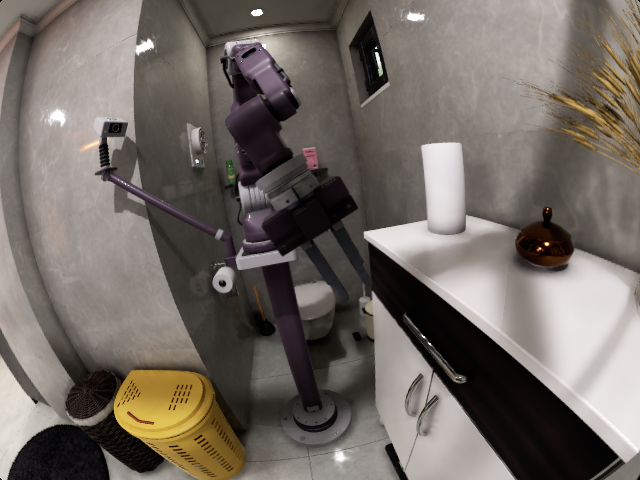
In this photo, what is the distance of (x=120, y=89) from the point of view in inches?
19.46

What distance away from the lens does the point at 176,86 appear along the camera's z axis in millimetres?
851

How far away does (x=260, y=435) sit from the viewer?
2.983ft

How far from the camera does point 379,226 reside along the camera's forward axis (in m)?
1.575

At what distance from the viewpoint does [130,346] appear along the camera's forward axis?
2.370 ft

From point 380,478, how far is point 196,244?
1.330 meters

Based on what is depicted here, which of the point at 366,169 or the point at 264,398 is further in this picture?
the point at 366,169

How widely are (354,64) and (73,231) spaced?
1826 mm

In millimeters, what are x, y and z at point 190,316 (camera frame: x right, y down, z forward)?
(-498, 294, 800)

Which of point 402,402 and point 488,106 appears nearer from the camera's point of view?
point 488,106

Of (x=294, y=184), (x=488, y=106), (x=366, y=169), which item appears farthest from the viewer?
(x=366, y=169)

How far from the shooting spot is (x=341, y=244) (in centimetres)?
31.0

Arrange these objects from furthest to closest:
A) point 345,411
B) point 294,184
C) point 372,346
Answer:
point 372,346, point 345,411, point 294,184

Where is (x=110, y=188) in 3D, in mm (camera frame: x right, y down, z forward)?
(-703, -173, 576)

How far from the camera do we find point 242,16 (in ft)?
3.555

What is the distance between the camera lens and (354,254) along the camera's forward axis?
315 mm

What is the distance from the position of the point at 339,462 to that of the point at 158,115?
1.635 meters

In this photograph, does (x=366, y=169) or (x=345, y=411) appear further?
(x=366, y=169)

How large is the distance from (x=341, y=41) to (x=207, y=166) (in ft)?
4.422

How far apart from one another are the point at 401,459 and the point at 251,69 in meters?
1.149

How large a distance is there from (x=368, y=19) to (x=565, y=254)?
1.467m

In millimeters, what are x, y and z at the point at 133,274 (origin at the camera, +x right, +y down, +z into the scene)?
(-655, 121, 660)

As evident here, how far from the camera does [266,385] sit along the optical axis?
1.266 m
